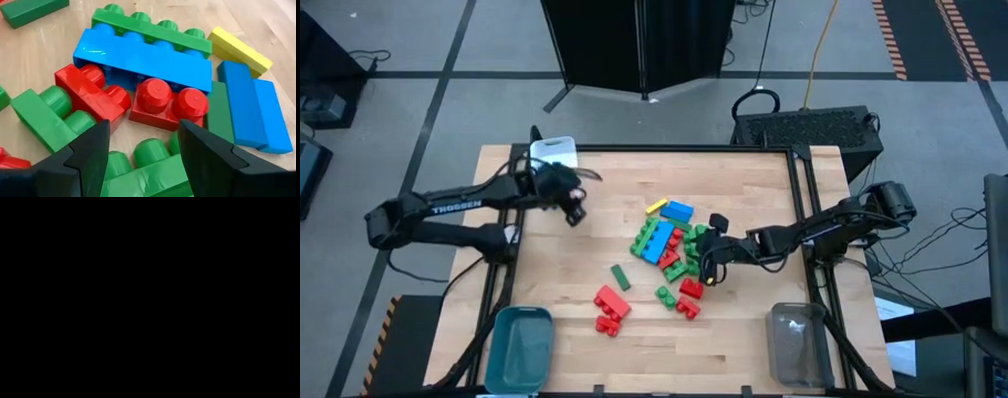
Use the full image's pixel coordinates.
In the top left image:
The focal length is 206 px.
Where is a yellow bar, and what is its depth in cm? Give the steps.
Location: (240, 47)
Edges: (209, 35), (264, 73)
Size in pixels = sqrt((264 - 209)^2 + (73 - 35)^2) = 67 px
Real size ≈ 7.2 cm
Distance = focal length * real size / size in pixels = 206 * 7.2 / 67 = 22.1 cm
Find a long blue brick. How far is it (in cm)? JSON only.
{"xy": [142, 59], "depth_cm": 18.8}
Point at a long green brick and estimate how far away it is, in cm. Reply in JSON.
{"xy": [152, 29], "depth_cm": 21.0}
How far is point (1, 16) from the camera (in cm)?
23.3
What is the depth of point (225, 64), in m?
0.221
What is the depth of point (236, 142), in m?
0.184
